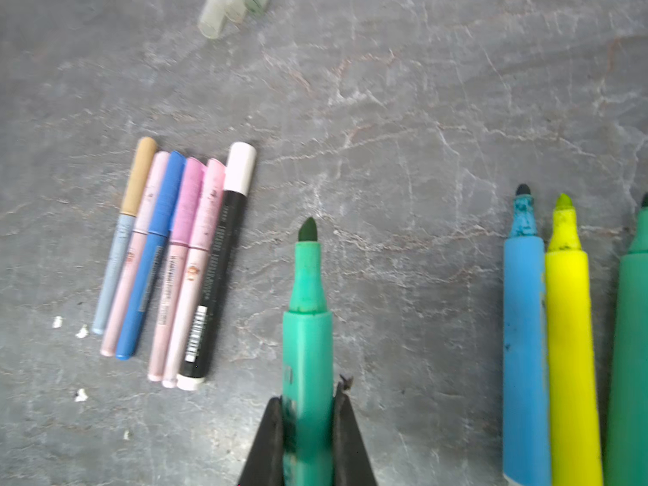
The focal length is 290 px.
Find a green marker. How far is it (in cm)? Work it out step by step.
Location: (309, 319)
Edges: (283, 367), (332, 368)
Apparent size = √((332 − 283)² + (368 − 367)²) = 49 px
Real size ≈ 1.4 cm
Distance from the camera = focal length × real size ÷ apparent size = 290 × 1.4 ÷ 49 = 8.3 cm
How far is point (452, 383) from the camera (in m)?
0.137
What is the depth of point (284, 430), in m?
0.081
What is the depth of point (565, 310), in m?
0.119
